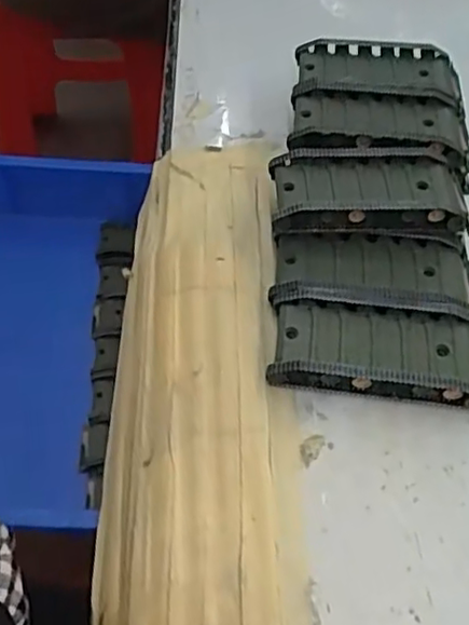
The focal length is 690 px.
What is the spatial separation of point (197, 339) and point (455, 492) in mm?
123

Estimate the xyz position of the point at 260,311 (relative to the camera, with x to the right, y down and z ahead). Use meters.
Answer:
(0.012, -0.001, 0.319)

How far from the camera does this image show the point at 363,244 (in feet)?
1.102

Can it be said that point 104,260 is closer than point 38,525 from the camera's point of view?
No

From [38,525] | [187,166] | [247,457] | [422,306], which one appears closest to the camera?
[247,457]

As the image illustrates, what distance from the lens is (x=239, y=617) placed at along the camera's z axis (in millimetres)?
242

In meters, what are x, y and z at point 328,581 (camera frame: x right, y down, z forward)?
(0.034, 0.097, 0.257)

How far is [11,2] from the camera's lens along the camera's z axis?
0.997m

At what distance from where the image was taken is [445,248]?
334 mm

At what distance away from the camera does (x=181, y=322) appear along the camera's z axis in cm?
31.1

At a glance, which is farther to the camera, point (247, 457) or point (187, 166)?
point (187, 166)

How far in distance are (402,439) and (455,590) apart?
0.196 feet

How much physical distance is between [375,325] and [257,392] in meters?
0.062

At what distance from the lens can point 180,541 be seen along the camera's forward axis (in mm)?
255

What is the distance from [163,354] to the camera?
30.2 centimetres

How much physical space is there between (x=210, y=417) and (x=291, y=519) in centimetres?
5.1

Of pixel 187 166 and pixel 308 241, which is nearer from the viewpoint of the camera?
pixel 308 241

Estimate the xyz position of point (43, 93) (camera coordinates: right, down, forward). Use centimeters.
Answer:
(-41.6, -47.7, 146.9)

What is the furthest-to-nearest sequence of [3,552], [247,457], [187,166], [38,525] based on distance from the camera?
[38,525]
[187,166]
[247,457]
[3,552]

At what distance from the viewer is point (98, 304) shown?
2.236 feet

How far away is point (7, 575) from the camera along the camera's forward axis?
0.795 feet

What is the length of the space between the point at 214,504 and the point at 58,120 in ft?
4.610
